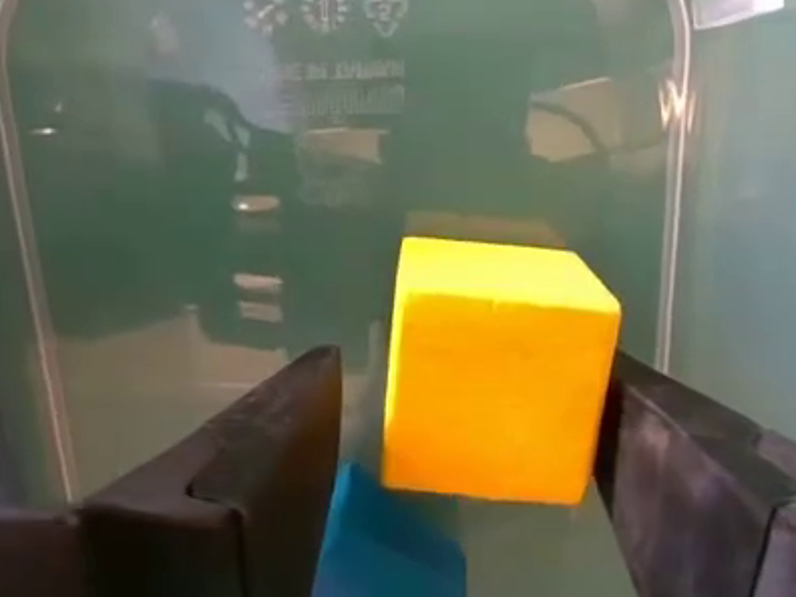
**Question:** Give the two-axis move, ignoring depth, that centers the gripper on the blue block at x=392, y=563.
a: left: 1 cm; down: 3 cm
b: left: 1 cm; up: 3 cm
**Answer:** a

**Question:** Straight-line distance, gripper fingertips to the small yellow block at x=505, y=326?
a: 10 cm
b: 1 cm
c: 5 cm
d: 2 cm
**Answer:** d

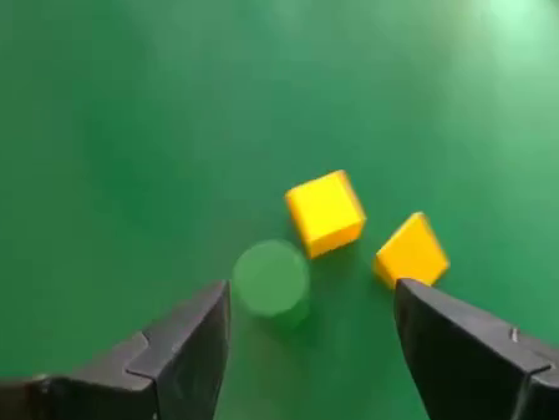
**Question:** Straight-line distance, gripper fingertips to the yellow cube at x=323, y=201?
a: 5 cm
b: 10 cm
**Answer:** b

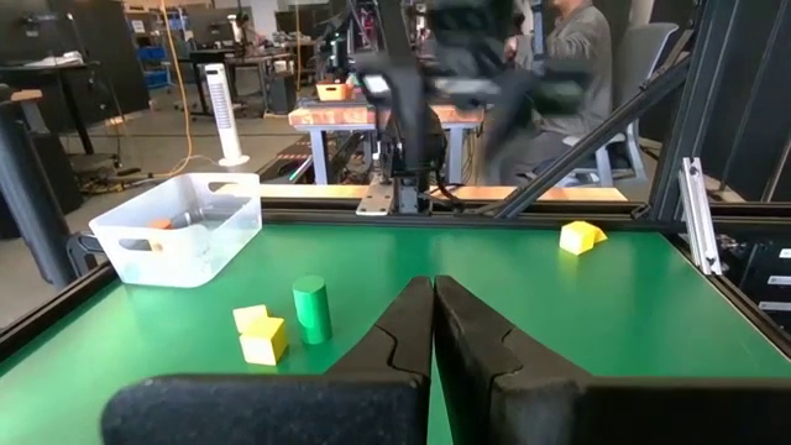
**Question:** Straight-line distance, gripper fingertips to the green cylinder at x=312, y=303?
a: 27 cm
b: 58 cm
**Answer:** a

